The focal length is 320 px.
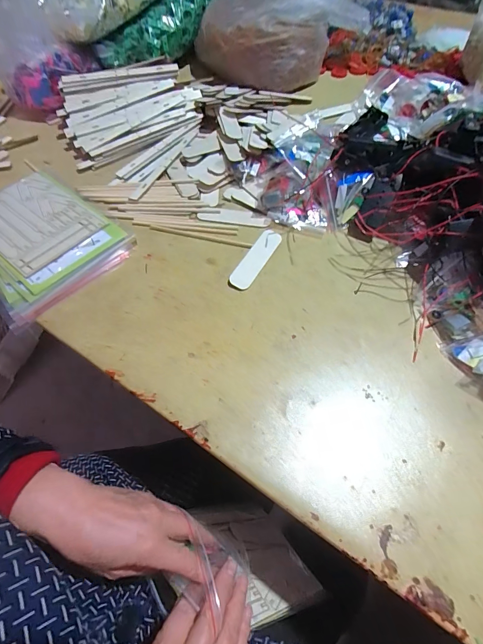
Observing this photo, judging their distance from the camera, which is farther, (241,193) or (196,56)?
(196,56)

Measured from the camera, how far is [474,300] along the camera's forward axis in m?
0.345

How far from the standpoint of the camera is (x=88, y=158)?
529 millimetres

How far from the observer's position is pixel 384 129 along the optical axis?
46.5 centimetres

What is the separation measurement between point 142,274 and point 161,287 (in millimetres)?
32

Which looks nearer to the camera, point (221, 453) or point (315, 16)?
point (221, 453)

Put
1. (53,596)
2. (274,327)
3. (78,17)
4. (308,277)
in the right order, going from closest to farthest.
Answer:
(53,596) < (274,327) < (308,277) < (78,17)

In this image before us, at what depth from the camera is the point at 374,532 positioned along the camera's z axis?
0.862 ft

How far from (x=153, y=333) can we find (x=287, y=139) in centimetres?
33.3

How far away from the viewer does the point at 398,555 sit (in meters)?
0.256

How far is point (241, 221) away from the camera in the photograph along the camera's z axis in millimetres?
460

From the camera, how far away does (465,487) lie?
282 millimetres

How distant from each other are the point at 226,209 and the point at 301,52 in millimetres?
394

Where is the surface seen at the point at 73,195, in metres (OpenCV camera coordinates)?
(-0.251, -0.188, 0.473)

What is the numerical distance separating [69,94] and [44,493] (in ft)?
2.022

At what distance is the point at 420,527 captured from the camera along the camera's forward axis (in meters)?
0.265

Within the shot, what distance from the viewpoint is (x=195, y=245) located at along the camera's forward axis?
43.8cm

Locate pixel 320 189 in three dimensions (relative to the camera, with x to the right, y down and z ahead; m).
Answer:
(0.106, -0.180, 0.454)

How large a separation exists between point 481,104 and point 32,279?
0.657 metres

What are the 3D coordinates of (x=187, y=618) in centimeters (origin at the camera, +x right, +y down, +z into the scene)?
(-4.7, 25.4, 26.8)

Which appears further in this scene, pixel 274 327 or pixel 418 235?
pixel 418 235

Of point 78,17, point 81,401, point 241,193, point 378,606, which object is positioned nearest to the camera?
point 241,193

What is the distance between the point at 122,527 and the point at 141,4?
0.870 metres
